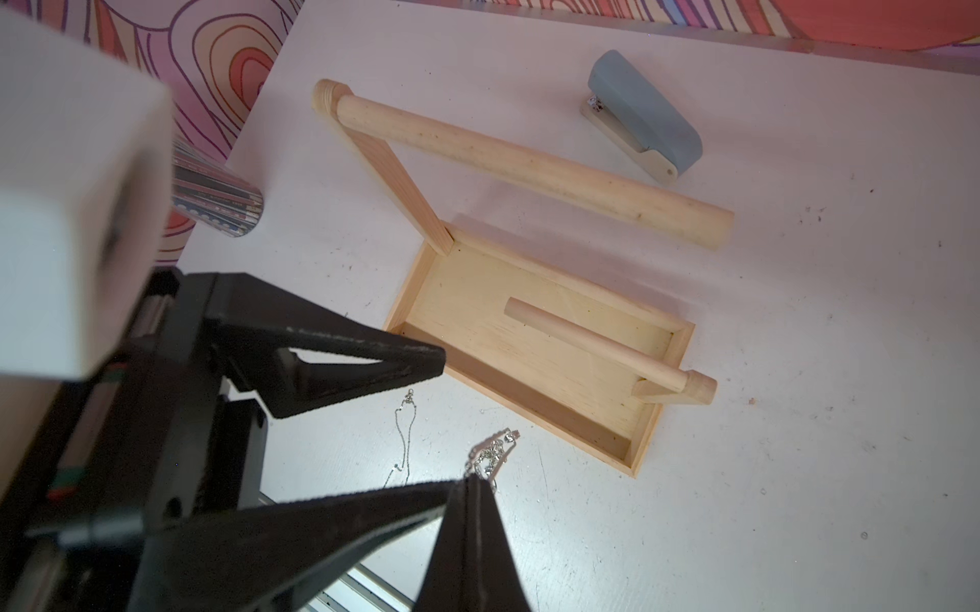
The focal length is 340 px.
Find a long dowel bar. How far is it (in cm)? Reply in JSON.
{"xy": [644, 205], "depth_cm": 16.4}
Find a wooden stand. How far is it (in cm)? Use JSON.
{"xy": [587, 373], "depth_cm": 38.4}
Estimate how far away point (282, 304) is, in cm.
12.2
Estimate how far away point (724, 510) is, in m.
0.334
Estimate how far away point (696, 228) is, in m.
0.157
